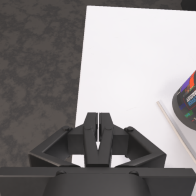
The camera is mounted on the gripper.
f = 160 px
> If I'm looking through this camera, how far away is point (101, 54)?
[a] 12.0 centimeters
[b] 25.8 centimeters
b
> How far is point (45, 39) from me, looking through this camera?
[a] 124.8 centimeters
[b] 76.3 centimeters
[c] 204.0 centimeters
a
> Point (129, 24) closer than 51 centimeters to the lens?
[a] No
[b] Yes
b
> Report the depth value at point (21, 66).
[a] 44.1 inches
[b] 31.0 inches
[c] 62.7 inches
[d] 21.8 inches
a
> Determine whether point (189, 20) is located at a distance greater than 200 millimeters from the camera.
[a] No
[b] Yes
b
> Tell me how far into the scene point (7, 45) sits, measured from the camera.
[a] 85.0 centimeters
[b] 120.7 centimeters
b
